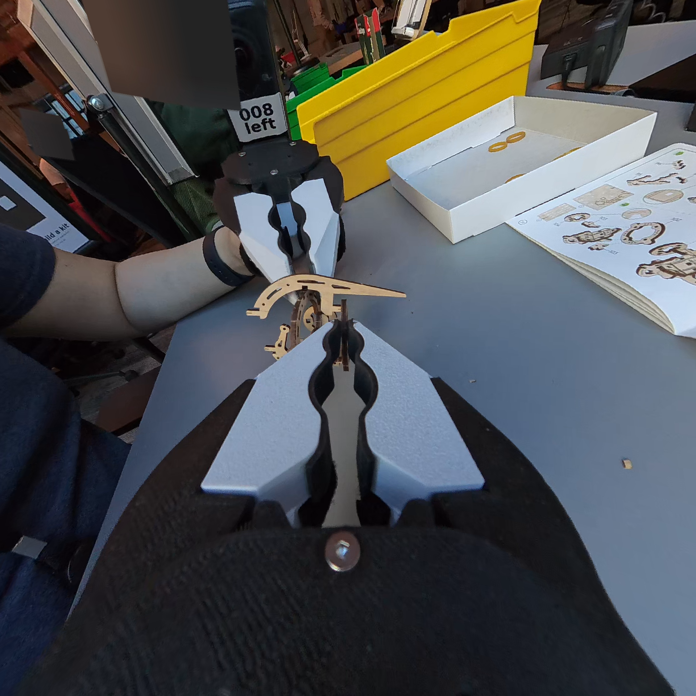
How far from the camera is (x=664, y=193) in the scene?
0.211 meters

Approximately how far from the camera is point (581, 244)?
0.682 ft

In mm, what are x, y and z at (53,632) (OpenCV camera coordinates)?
(-177, 170, 175)

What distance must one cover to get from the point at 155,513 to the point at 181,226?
80.7 centimetres

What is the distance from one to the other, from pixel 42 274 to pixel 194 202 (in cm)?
71.1

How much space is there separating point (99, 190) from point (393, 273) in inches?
41.13

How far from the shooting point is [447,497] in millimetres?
62

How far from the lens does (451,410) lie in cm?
8.3

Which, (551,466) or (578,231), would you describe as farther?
(578,231)

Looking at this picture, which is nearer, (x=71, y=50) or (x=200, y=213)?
(x=71, y=50)

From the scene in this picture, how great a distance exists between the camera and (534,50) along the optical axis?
55.7cm

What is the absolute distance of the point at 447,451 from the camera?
7.2 cm

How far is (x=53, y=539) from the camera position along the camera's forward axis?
0.638ft

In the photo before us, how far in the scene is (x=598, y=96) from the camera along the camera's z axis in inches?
13.51

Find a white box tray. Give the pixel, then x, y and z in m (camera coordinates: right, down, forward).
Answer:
(467, 211), at (0.101, -0.116, 0.247)

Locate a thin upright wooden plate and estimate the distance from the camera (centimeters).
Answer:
(343, 340), 13.6 centimeters

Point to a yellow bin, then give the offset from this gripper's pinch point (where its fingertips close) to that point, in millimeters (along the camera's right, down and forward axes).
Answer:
[414, 94], offset (81, -289, 195)

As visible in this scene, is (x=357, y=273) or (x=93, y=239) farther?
(x=93, y=239)

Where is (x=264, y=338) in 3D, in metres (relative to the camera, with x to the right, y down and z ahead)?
(-0.082, -0.009, 0.284)

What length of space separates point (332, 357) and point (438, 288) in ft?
0.484

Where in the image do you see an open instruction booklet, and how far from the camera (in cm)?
(621, 233), 19.9 cm
